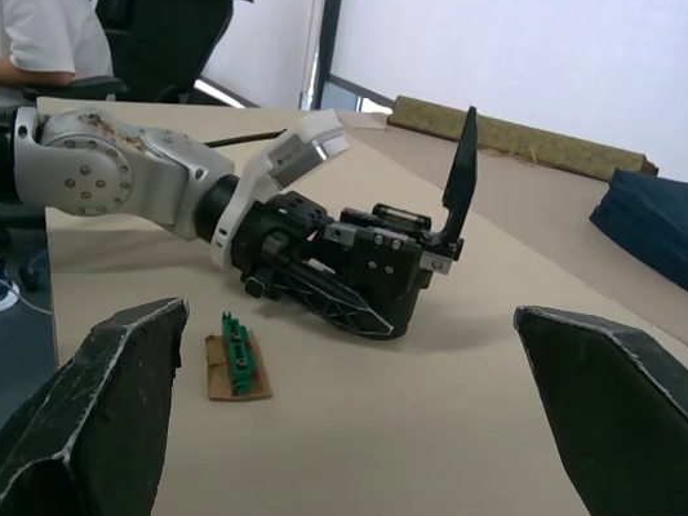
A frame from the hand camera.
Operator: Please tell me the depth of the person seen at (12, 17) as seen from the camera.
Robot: 112.7 cm
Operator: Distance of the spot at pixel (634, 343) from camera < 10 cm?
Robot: yep
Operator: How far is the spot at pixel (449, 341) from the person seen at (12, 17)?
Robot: 130.4 cm
